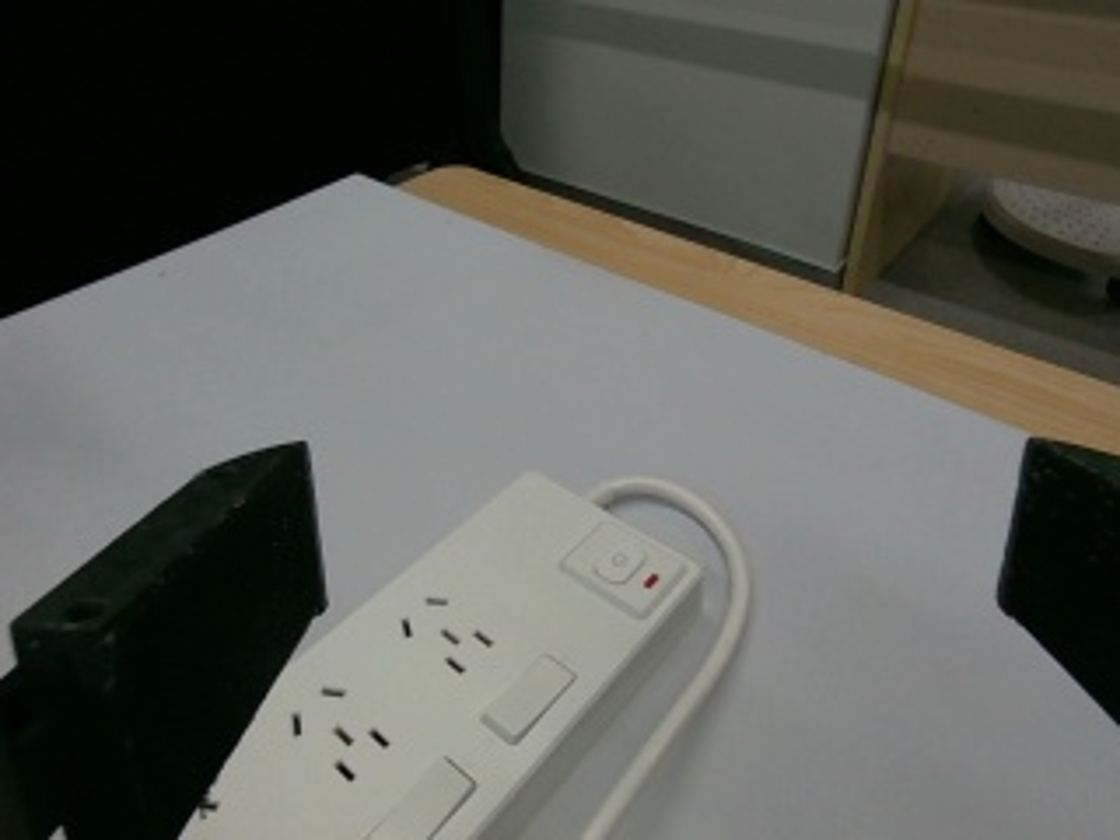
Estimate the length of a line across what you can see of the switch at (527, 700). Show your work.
Actual span ≈ 2.7 cm
Edge pixels: (497, 730), (562, 666)
Span in the image = √((562 - 497)² + (730 - 666)²) = 91 px
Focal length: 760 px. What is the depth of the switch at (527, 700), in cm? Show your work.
Depth = focal length · actual span / span in the image = 760 · 2.7 / 91 = 22.5 cm
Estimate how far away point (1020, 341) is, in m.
1.429
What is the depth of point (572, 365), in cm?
40.4
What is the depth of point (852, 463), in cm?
34.3
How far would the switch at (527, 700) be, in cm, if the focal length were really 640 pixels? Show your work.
Depth = focal length · actual span / span in the image = 640 · 2.7 / 91 = 19.0 cm
